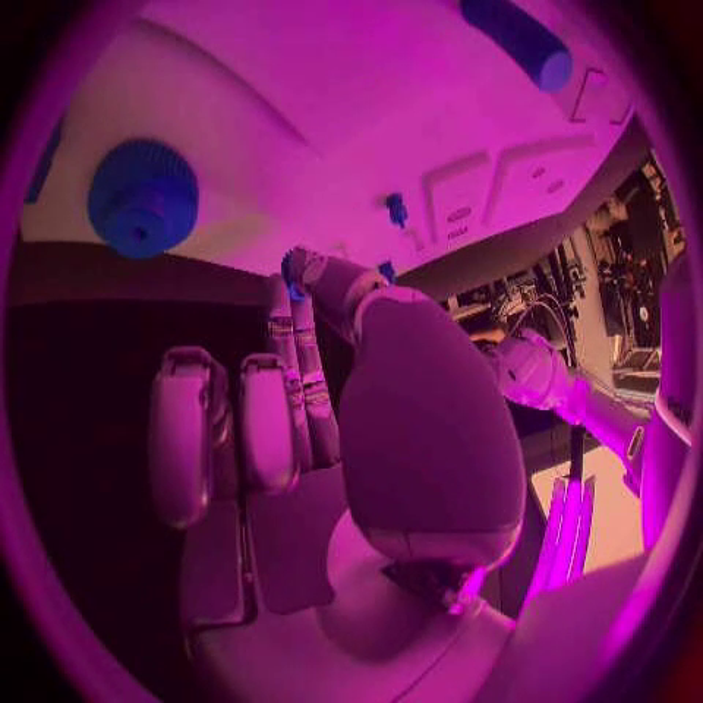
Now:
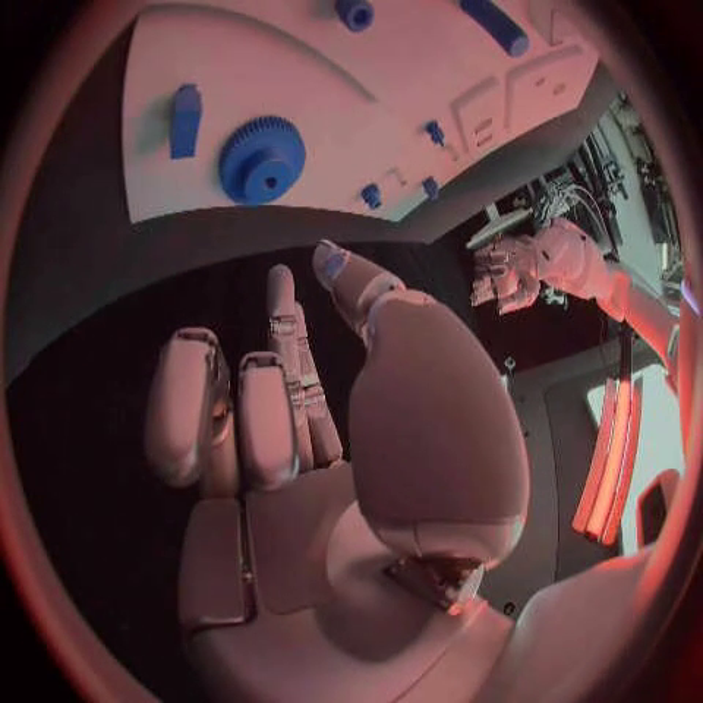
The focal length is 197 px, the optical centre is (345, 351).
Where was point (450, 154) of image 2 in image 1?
[413, 241]
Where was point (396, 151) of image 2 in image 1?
[341, 222]
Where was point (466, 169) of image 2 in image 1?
[430, 260]
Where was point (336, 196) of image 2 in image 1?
[260, 261]
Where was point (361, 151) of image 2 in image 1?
[290, 211]
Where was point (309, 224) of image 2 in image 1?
[231, 285]
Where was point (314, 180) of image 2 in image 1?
[226, 236]
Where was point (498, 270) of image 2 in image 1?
hidden
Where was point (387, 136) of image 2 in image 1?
[328, 199]
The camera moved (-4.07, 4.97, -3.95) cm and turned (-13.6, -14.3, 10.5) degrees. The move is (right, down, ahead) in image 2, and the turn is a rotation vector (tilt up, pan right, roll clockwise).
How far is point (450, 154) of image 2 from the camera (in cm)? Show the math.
In image 1: (413, 241)
Lens distortion: too large to triangulate
Depth: about 18.7 cm
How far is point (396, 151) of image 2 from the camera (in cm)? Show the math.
In image 1: (341, 222)
Lens distortion: too large to triangulate
Depth: about 16.4 cm
